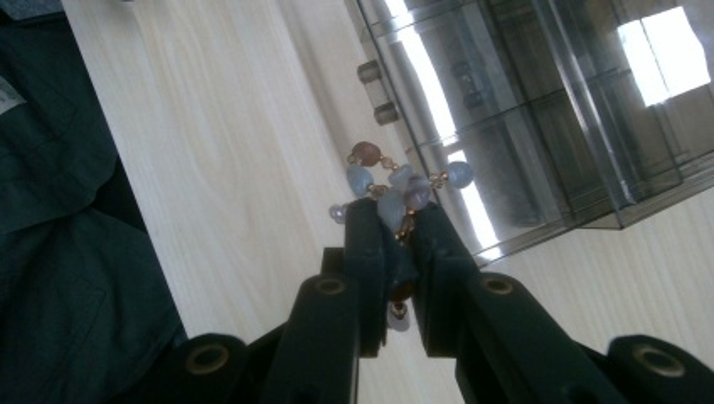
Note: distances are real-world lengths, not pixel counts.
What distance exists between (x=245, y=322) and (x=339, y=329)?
0.23m

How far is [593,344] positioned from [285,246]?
0.26 m

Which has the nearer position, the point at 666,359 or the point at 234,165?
the point at 666,359

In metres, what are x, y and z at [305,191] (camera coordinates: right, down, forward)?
(-0.038, -0.008, 0.275)

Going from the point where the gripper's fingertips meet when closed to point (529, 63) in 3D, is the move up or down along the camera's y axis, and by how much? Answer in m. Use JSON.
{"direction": "up", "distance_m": 0.088}

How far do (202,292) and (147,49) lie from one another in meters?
0.18

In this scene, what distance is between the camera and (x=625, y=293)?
302 mm

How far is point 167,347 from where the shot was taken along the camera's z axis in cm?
35.7

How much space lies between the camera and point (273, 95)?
276mm

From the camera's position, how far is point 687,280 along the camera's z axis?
310mm

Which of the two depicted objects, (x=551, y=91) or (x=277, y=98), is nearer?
(x=551, y=91)

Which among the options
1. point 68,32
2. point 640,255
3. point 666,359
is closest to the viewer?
point 666,359

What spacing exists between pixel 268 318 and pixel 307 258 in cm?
5.2

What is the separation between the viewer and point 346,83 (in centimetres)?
28.3

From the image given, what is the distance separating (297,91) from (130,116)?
12.1 centimetres

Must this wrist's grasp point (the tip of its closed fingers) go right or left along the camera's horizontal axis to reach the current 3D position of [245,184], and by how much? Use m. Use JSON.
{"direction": "left", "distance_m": 0.091}

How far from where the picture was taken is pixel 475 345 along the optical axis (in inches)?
2.75

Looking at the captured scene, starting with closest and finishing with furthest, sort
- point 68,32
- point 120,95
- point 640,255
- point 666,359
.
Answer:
point 666,359 → point 120,95 → point 640,255 → point 68,32

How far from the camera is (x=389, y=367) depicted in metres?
0.28

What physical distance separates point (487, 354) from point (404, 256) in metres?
0.03

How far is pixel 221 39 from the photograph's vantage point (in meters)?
0.27

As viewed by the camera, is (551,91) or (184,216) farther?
(184,216)

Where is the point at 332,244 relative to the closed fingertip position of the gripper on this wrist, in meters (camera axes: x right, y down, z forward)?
(-0.027, 0.026, 0.162)

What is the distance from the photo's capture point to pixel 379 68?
0.648 ft

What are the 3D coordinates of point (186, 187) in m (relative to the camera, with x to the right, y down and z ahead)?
(-0.124, -0.010, 0.265)

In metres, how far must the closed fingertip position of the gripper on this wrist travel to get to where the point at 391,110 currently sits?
0.10

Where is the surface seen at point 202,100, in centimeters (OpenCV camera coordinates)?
(-11.3, -7.5, 27.0)
